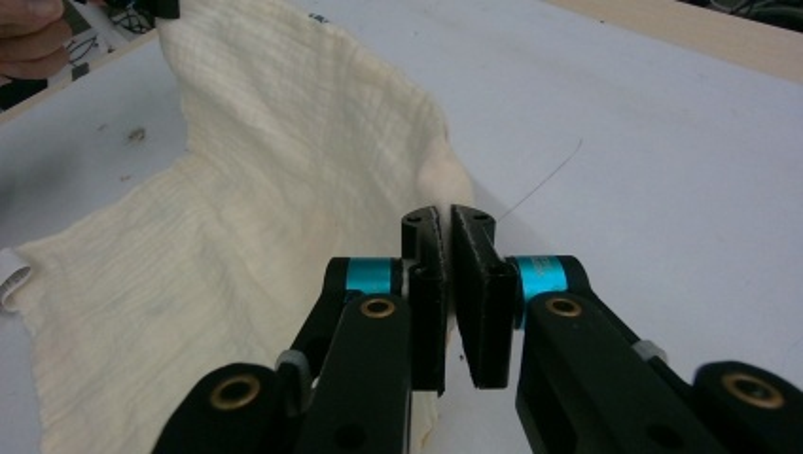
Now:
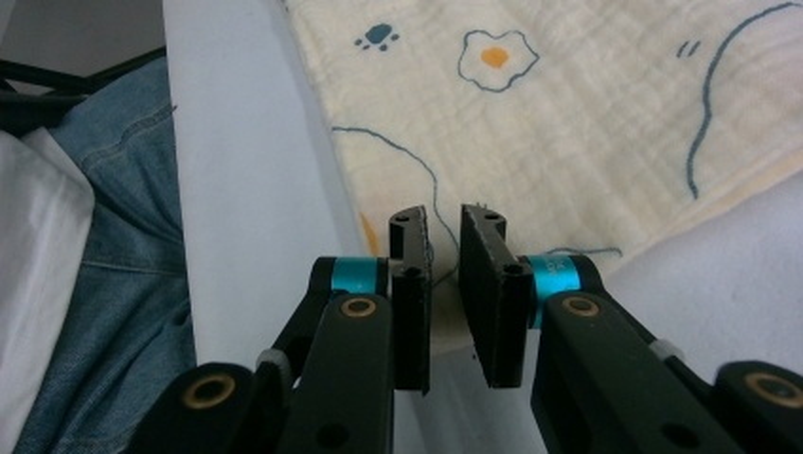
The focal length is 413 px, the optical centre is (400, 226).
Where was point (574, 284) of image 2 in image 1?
on the gripper
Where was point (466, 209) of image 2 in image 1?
on the gripper
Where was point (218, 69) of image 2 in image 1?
out of view
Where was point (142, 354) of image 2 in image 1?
out of view
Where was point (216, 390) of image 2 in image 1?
on the gripper
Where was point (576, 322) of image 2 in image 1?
on the gripper
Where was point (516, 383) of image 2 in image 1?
on the gripper
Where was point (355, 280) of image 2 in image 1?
on the gripper
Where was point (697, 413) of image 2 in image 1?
on the gripper
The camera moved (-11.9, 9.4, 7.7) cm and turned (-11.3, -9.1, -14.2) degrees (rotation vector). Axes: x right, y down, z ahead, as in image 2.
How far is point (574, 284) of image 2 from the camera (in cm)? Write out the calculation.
In image 1: it moves with the camera, so can't triangulate
Depth by eye ≈ 7.5 cm
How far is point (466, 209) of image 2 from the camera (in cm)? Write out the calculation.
In image 1: it moves with the camera, so can't triangulate
Depth by eye ≈ 9.6 cm
